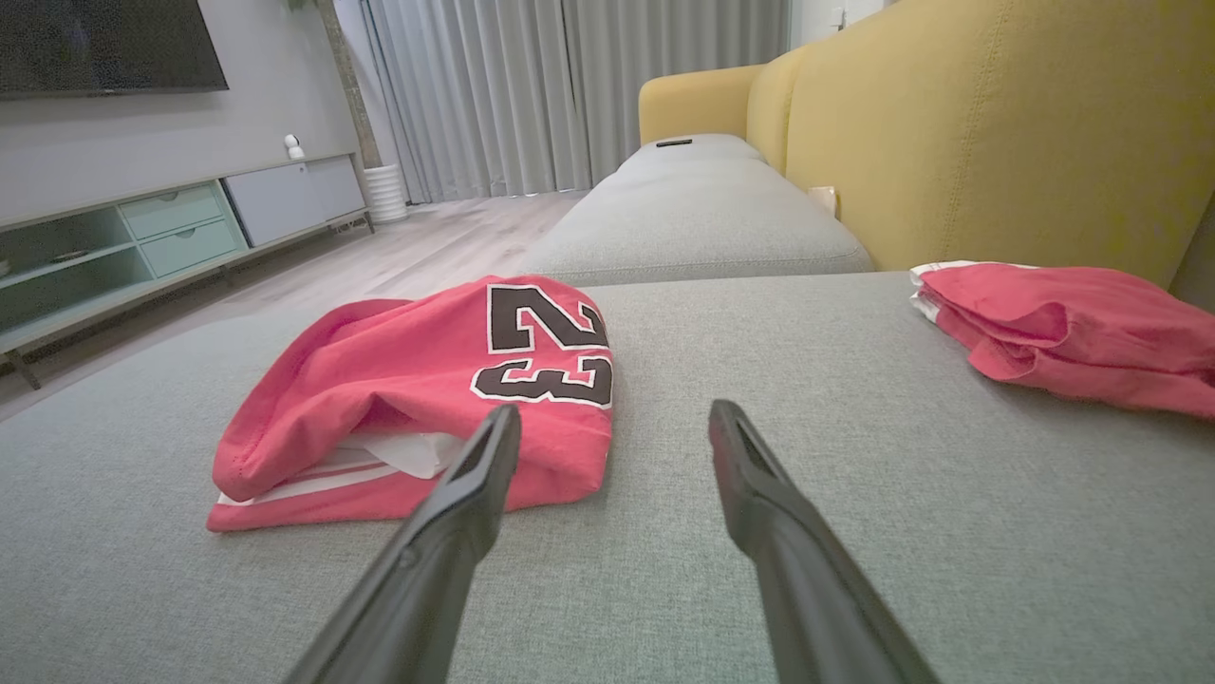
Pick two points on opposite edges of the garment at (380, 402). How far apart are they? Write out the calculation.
True size ≈ 20.3 cm
Endpoints: (237, 413), (611, 385)
Size in the image = √((611 - 237)² + (413 - 385)²) = 375 px
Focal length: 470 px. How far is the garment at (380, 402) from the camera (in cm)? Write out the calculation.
Depth = focal length · true size / size in the image = 470 · 20.3 / 375 = 25.4 cm
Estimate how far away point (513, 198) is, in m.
3.738
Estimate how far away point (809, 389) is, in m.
0.275
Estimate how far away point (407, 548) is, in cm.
6.9
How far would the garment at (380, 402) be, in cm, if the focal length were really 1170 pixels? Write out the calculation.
Depth = focal length · true size / size in the image = 1170 · 20.3 / 375 = 63.3 cm
